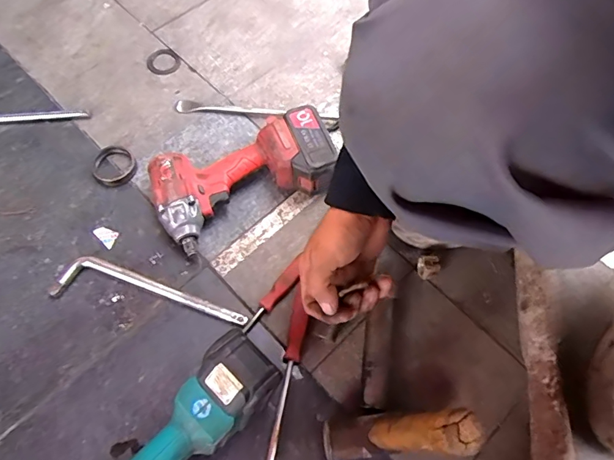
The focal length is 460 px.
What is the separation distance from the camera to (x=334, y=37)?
819 mm

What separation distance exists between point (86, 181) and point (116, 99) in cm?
15.5

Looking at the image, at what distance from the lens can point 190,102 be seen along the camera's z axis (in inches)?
28.77

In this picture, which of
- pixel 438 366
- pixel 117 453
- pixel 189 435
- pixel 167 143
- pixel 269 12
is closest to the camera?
pixel 189 435

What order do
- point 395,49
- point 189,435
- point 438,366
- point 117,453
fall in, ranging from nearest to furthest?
point 395,49 < point 189,435 < point 117,453 < point 438,366

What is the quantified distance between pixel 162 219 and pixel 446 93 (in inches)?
18.80

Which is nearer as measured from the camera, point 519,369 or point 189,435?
point 189,435

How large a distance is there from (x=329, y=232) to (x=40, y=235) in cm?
43.1

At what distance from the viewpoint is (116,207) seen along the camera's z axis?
25.79 inches

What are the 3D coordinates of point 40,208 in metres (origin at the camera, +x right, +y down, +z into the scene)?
(-0.375, -0.031, 0.648)

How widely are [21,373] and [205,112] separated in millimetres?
440

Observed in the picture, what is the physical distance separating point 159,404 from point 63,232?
27.3cm

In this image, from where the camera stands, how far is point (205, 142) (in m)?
0.71

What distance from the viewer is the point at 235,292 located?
1.999 feet

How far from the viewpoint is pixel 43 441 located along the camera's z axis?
528mm

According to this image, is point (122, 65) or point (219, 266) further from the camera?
point (122, 65)

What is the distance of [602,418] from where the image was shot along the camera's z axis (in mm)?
544

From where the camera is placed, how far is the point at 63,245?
625 millimetres

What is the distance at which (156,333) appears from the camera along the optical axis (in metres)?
0.58

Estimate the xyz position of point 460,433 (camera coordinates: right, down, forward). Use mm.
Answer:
(99, 130, 296)

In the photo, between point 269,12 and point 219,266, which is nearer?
point 219,266

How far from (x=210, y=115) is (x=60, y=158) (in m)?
0.23

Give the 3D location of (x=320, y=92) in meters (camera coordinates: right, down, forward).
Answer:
(0.023, -0.229, 0.765)
